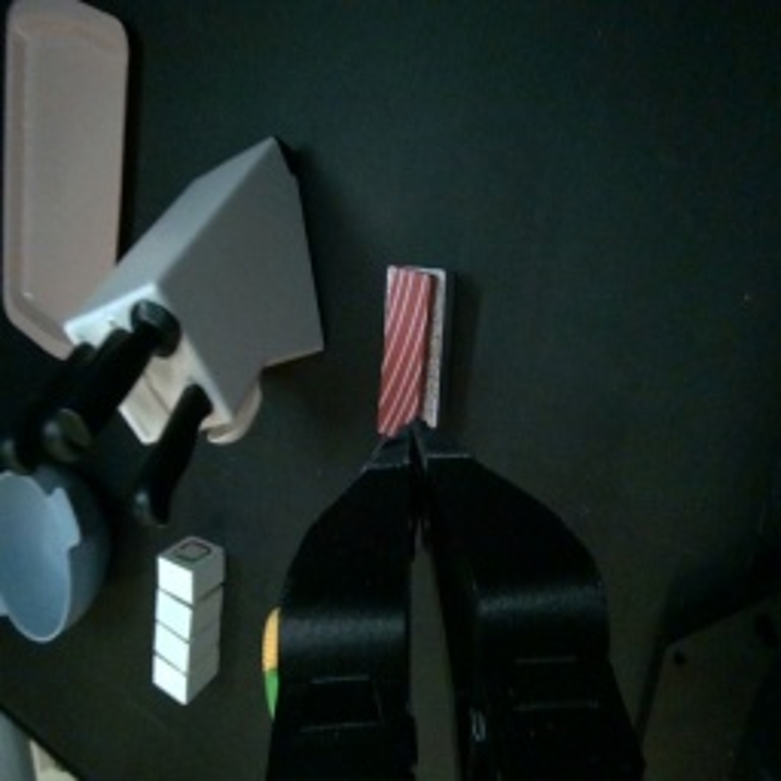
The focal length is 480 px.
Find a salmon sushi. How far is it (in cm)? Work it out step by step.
Position in the image: (413, 352)
Endpoints: (384, 351), (442, 355)
Size in the image = sqrt((442 - 384)^2 + (355 - 351)^2) = 58 px
True size ≈ 3.4 cm
Depth = focal length * true size / size in the image = 480 * 3.4 / 58 = 28.1 cm
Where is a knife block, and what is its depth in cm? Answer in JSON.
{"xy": [221, 285], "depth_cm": 24.3}
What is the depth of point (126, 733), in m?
0.475
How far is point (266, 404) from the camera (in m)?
0.366
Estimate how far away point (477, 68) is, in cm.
27.7
